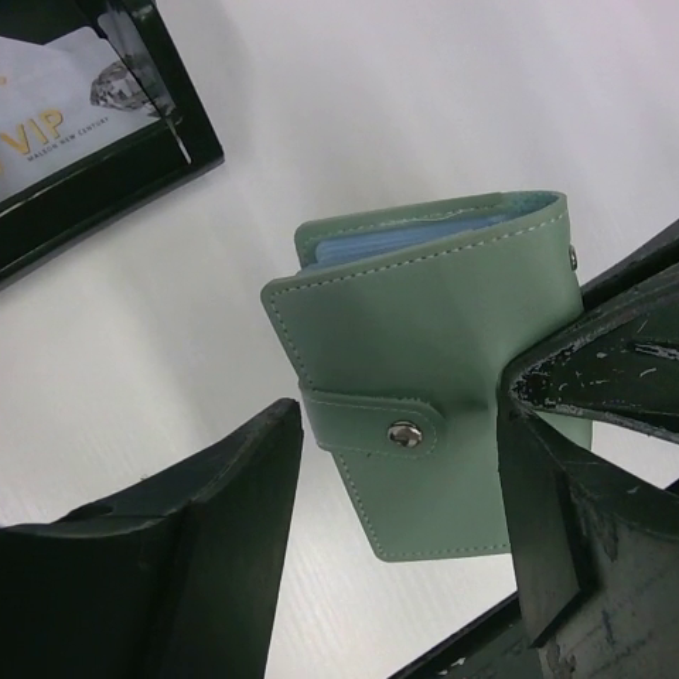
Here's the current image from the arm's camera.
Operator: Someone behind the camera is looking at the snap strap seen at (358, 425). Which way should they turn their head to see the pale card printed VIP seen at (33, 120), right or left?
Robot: left
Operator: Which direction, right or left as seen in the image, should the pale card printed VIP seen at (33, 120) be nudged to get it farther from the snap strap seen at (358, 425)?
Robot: left
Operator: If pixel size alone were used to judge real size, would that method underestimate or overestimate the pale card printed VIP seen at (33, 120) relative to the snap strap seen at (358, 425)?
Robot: underestimate
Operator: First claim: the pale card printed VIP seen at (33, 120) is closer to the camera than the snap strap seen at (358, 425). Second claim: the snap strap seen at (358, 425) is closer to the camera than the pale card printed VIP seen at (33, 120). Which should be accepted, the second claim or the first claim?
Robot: the second claim
